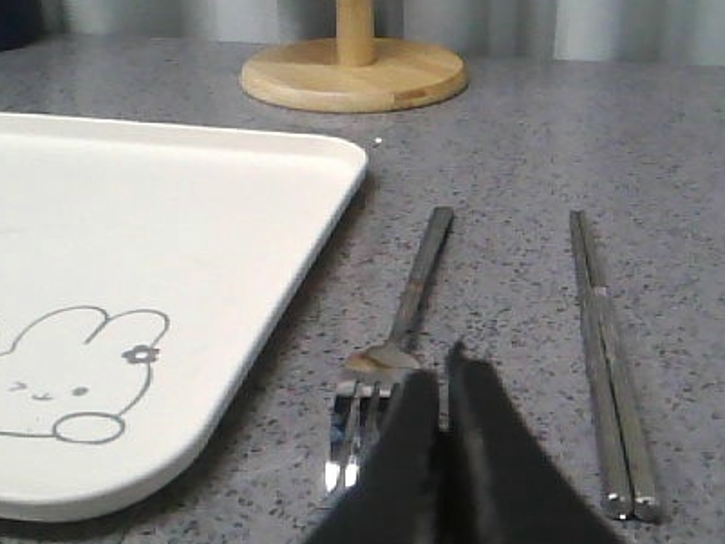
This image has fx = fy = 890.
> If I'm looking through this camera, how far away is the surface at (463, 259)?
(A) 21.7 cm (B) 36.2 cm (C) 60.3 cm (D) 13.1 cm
B
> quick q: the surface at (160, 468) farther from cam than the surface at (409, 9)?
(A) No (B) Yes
A
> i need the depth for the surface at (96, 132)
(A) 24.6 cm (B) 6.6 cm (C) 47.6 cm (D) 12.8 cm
C
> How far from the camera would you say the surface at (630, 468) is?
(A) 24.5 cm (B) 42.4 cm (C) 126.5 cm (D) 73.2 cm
A
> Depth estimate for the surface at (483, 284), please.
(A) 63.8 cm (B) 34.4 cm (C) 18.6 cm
B
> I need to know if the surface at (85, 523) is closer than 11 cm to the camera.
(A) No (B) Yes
A
